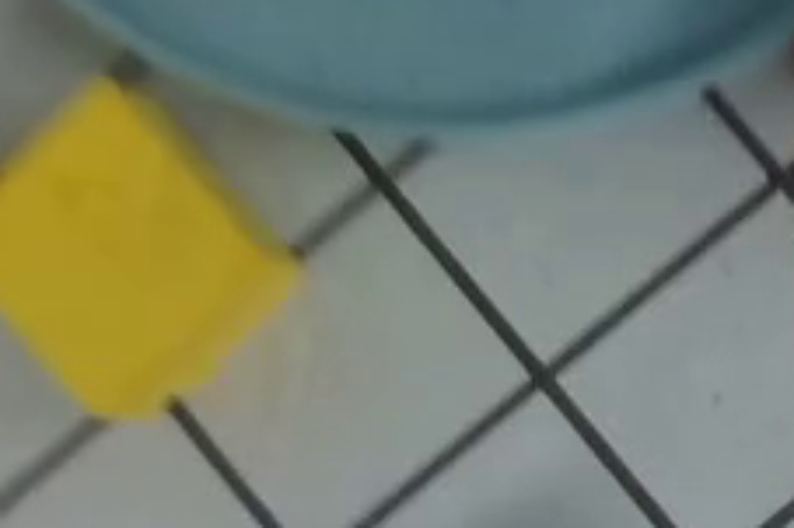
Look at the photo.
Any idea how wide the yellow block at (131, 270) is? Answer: around 0.042 m
